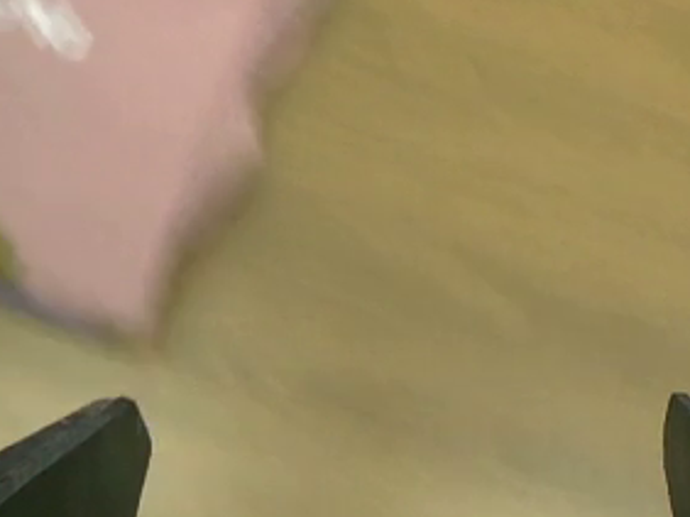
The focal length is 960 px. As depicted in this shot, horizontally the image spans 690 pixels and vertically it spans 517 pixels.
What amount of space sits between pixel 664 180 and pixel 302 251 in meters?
0.19

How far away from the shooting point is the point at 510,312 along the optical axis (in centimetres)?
43.7

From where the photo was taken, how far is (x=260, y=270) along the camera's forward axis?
0.42 meters

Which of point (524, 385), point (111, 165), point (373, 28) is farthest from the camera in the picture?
point (373, 28)

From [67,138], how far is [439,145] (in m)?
0.17

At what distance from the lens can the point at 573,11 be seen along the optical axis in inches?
19.44

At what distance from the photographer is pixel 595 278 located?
1.476 feet

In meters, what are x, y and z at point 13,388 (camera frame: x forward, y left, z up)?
(0.392, 0.131, -0.052)

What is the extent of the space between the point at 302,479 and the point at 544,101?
22.0 centimetres

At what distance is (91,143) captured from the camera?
1.303ft

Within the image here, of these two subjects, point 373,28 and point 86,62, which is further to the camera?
point 373,28

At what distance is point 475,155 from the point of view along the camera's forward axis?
45.9 centimetres

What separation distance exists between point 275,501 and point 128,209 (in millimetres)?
132

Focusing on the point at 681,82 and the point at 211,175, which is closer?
the point at 211,175

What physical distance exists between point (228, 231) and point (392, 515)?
5.58 inches

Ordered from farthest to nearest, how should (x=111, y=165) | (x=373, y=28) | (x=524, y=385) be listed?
(x=373, y=28) > (x=524, y=385) > (x=111, y=165)

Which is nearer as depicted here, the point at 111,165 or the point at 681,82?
the point at 111,165

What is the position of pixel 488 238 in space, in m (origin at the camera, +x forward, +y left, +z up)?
(0.446, -0.068, 0.009)

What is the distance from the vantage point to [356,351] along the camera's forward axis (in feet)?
1.38

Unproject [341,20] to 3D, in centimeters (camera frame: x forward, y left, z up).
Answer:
(46.9, 0.1, 11.3)

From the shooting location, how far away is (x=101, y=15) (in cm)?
41.3

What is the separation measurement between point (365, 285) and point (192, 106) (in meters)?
0.11

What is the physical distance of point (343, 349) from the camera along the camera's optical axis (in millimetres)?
419
